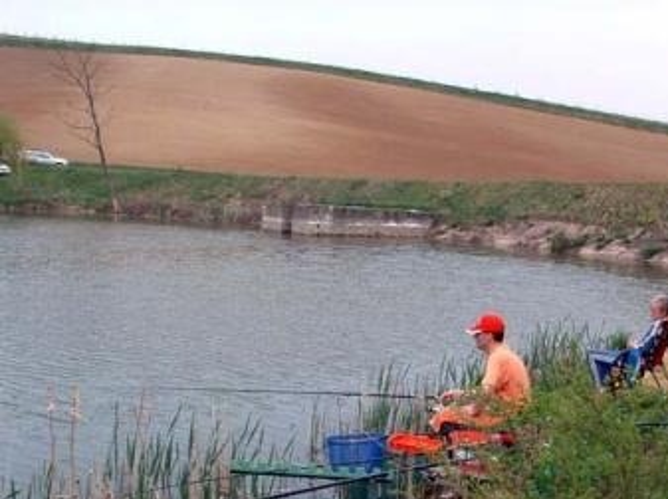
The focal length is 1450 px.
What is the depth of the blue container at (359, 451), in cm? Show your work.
Edge pixels: (325, 450), (386, 450)
Real span: about 38.7 cm
Span in the image = 386 - 325 = 61 px
Depth = focal length * real span / span in the image = 1450 * 38.7 / 61 = 919.9 cm
